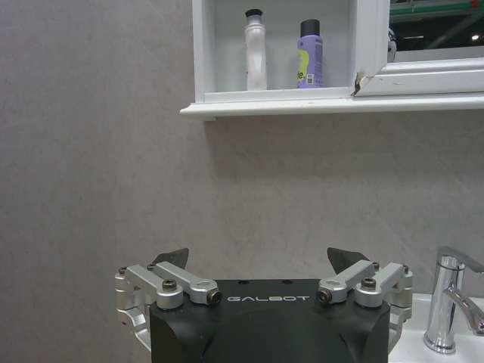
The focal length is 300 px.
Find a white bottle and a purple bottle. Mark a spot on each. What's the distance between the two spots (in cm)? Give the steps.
White bottle: at (254, 29), depth ≈ 52.1 cm
Purple bottle: at (310, 44), depth ≈ 50.1 cm
Offset in the image plane ≈ 10.1 cm
Depth offset = 52.1 - 50.1 = 2.0 cm
Total distance = sqrt(offset in the image plane^2 + depth offset^2) = sqrt(10.1^2 + 2.0^2) = 10.3 cm
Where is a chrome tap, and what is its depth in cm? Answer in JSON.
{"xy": [448, 296], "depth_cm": 50.2}
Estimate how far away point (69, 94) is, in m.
0.675
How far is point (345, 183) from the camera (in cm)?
59.6
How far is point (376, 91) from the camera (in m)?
0.461
